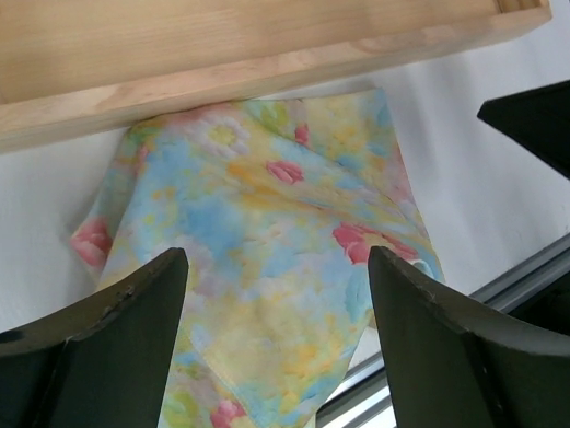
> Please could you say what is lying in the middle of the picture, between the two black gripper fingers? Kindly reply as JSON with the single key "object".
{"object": "floral cloth"}
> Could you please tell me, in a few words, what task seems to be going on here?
Handling a floral cloth
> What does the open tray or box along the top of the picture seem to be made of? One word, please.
Wood
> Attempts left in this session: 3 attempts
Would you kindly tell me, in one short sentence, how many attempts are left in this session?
There are 3 attempts left in this session.
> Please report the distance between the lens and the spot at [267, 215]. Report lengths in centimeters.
26.4 cm
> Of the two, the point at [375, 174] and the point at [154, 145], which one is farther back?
the point at [375, 174]
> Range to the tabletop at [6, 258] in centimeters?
28.4 cm
